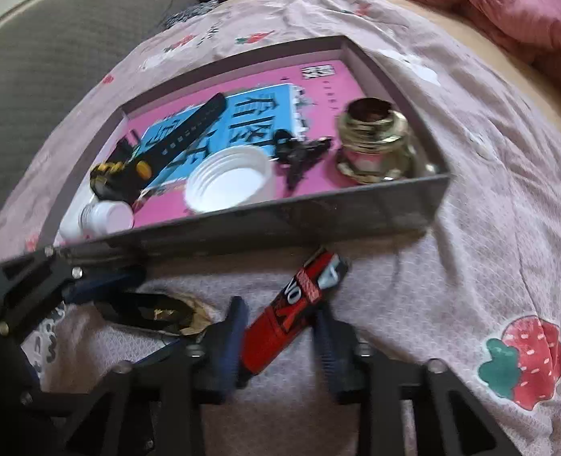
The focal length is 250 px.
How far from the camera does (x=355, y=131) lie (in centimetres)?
10.5

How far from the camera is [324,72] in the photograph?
0.21 metres

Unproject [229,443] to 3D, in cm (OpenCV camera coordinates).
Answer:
(-2.4, 10.0, 8.1)

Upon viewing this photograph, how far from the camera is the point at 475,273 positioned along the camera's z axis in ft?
0.30

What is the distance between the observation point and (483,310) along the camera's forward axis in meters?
0.08

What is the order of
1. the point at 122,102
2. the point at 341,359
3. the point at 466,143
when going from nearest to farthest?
the point at 341,359, the point at 466,143, the point at 122,102

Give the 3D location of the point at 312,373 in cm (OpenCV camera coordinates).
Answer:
(1.4, 6.4, 9.4)

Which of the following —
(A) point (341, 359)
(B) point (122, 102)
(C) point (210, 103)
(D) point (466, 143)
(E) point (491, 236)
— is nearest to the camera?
(A) point (341, 359)

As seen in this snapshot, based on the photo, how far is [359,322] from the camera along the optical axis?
3.97 inches

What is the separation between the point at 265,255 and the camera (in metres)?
0.13

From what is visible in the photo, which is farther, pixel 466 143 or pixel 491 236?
pixel 466 143

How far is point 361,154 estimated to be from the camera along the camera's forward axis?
11.0 cm

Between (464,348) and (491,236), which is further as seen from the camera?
(491,236)

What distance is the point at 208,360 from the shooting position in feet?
0.24

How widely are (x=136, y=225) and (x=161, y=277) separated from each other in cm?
4.8

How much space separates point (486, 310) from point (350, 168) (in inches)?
3.94

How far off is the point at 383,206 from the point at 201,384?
0.310ft

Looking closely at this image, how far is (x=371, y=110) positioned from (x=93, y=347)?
0.23m

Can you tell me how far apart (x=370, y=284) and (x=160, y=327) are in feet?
0.37

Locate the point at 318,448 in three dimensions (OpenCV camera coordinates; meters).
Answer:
(0.016, 0.093, 0.072)

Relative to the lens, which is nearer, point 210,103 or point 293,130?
point 293,130

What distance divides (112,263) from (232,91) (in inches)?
7.86

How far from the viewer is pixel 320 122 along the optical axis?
6.42 inches
